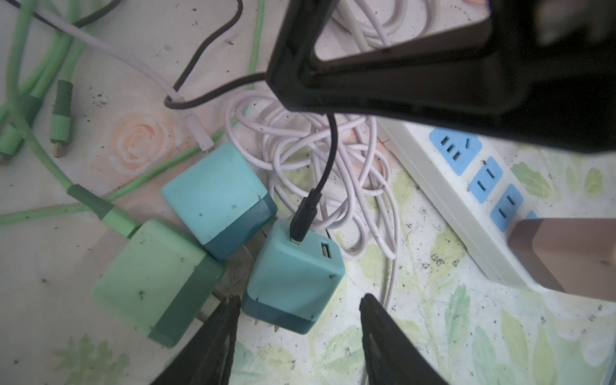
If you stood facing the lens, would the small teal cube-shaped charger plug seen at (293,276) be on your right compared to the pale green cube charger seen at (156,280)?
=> no
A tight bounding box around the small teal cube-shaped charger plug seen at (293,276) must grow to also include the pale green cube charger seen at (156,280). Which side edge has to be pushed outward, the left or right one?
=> left
